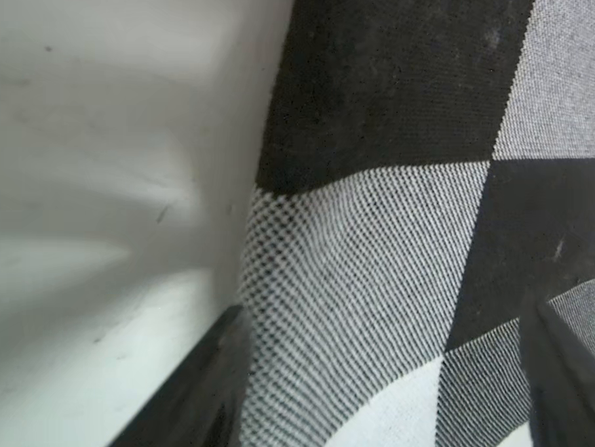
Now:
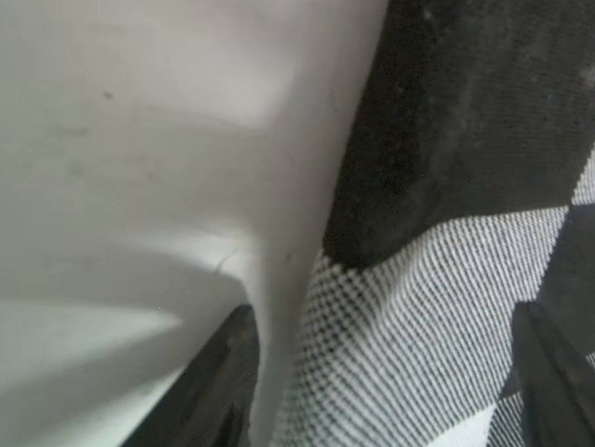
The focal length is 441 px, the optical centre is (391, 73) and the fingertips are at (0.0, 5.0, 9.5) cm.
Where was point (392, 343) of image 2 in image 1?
[329, 278]
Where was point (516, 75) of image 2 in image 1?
[421, 32]
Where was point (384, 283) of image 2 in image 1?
[314, 213]
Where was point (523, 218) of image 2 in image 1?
[447, 170]
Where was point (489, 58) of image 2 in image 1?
[392, 11]
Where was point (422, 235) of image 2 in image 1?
[350, 178]
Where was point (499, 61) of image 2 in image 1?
[402, 17]
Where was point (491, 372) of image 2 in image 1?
[433, 322]
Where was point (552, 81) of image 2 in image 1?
[457, 41]
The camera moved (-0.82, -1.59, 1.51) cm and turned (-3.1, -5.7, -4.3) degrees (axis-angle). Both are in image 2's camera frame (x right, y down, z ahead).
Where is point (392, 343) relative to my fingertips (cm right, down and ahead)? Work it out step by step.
Match in image 1: (329, 278)
Lens distortion: small
Without the rotation = (329, 278) rotated by (3.1, 5.7, 4.3) degrees = (360, 244)
Parallax in y = 244 - 343 = -99 px
Pixels from centre = 244 - 73 = 171 px
Depth = (focal length * move down - pixels from centre * move ahead) / parallax = (441 * (-1.59) - 171 * 1.51) / (-99) = (-701.19 - 258.21) / (-99) = -959.4 / (-99) = 9.7 cm
Right of the camera: about 0.0 cm
Down from the camera: about 5.6 cm
From the fingertips = (right, down, depth) - fingertips = (0.0, 5.6, 9.7) - (0.0, 5.0, 9.5) = (0.0, 0.6, 0.2) cm
Between the fingers? yes
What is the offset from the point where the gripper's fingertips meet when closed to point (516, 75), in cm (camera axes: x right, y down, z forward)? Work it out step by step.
Match in image 1: (421, 32)
Lens distortion: small
Without the rotation = (421, 32) rotated by (3.1, 5.7, 4.3) degrees = (470, 11)
Parallax in y = 11 - 75 = -64 px
Pixels from centre = 11 - 73 = -62 px
Depth = (focal length * move down - pixels from centre * move ahead) / parallax = (441 * (-1.59) - (-62) * 1.51) / (-64) = (-701.19 - (-93.62)) / (-64) = -607.57 / (-64) = 9.5 cm
Right of the camera = (x - centre x) * depth / focal length = (516 - 391) * 9.5 / 441 = 2.7 cm
Down from the camera = (y - centre y) * depth / focal length = (75 - 73) * 9.5 / 441 = 0.0 cm
From the fingertips = (right, down, depth) - fingertips = (2.7, 0.0, 9.5) - (0.0, 5.0, 9.5) = (2.7, -5.0, 0.0) cm
Between the fingers? no
